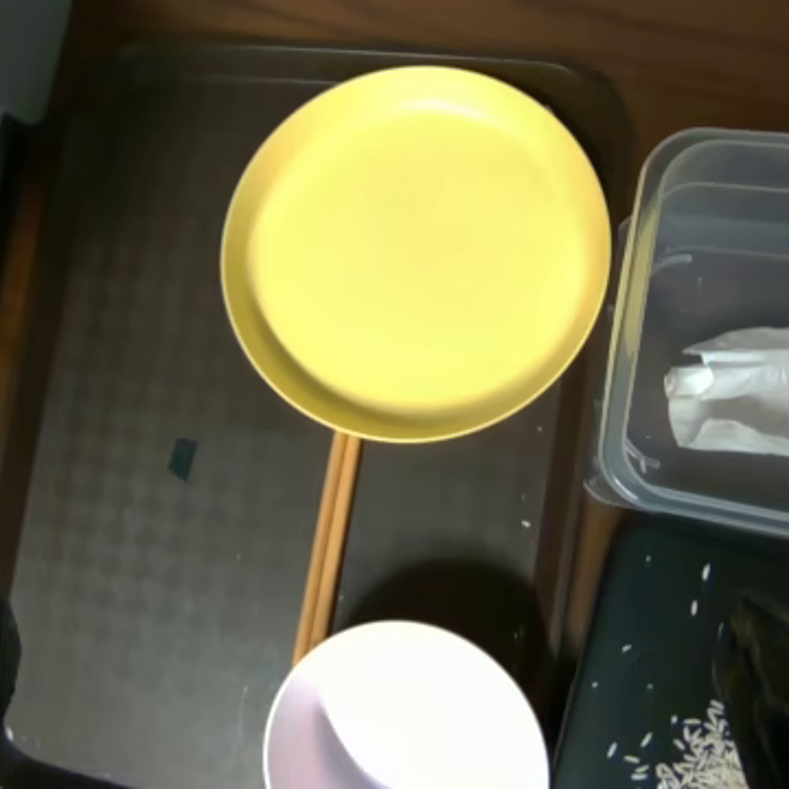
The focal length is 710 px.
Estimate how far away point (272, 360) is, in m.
0.359
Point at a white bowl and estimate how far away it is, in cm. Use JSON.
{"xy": [399, 711], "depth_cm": 33.8}
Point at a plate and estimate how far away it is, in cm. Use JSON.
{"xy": [419, 242], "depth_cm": 36.0}
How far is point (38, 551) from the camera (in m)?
0.384
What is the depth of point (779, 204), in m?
0.295
